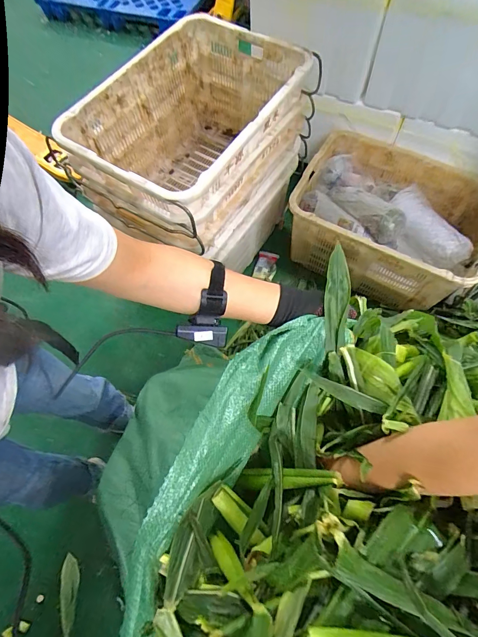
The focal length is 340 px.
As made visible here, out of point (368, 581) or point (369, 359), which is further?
point (369, 359)

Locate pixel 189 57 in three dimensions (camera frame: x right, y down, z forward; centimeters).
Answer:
(-19.9, -105.1, 135.8)

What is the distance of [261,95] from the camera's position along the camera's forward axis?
1273 millimetres

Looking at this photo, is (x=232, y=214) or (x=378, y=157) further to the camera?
(x=378, y=157)

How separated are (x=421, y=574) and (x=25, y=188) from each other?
1.556ft

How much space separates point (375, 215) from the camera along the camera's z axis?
3.794 ft

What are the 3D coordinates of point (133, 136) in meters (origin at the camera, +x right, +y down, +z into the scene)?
(-0.369, -0.640, 1.183)

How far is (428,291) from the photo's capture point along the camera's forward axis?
115.6 cm

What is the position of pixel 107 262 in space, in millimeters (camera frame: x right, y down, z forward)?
(-130, -56, 333)

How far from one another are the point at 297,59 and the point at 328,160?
0.362 m

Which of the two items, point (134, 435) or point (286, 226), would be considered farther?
point (286, 226)

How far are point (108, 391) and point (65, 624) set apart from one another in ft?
2.565

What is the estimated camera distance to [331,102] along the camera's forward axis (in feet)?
4.391

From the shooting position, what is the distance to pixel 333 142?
1446 millimetres

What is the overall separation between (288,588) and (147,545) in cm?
16.4

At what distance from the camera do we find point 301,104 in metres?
1.133

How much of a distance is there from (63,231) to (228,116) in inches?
54.99

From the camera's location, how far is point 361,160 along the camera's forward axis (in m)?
1.390

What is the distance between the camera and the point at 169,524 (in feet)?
1.319

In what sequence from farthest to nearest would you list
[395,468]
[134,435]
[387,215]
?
[387,215] → [134,435] → [395,468]

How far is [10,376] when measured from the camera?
0.531m

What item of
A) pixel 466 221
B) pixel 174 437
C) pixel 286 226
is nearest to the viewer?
pixel 174 437

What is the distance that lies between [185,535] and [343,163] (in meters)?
1.352
